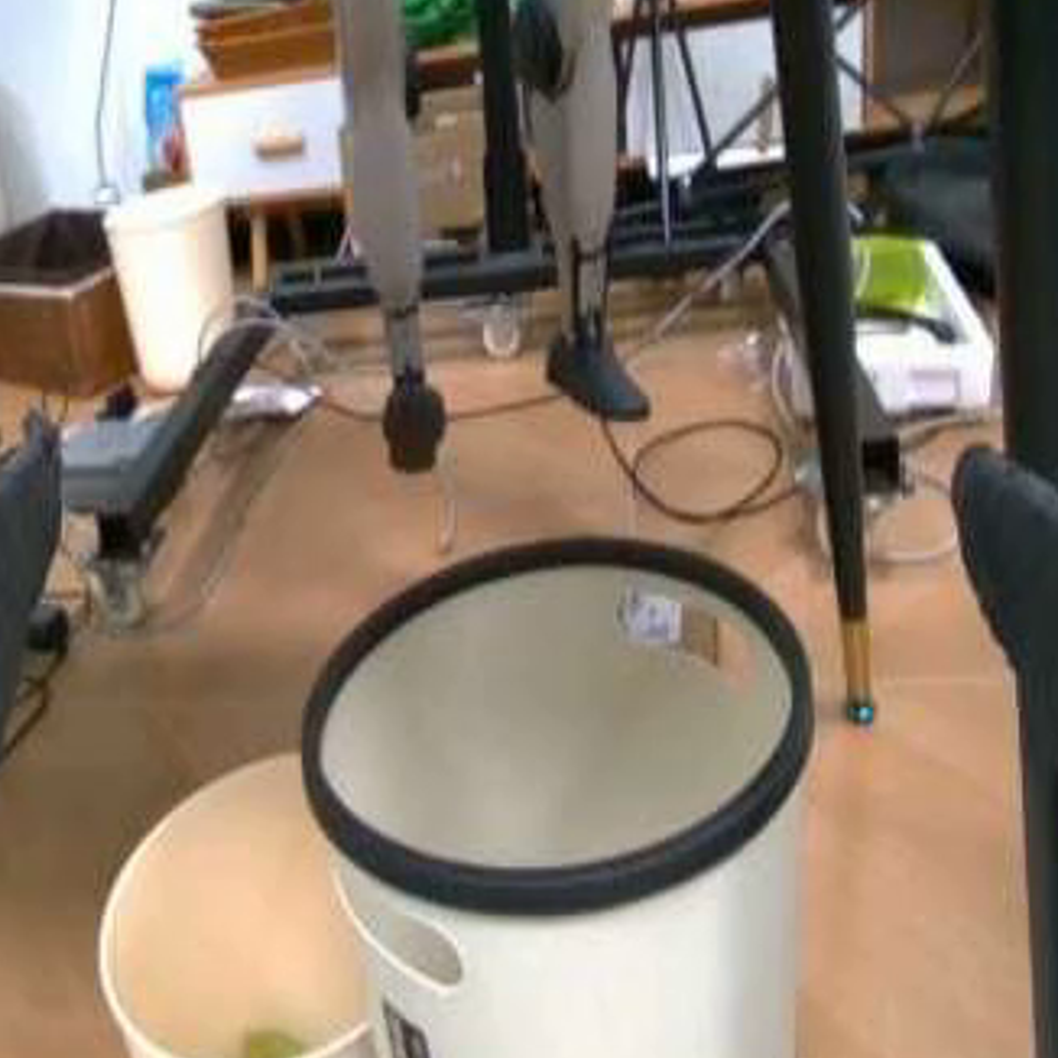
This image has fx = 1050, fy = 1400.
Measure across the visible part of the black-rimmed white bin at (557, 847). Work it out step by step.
Physical size ~ 17.9 cm
Edge pixels: (336, 850), (797, 845)
Size in the image = sqrt((797 - 336)**2 + (850 - 845)**2) = 461 px
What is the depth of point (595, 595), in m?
0.557
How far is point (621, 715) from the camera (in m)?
0.571
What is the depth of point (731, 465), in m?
1.537
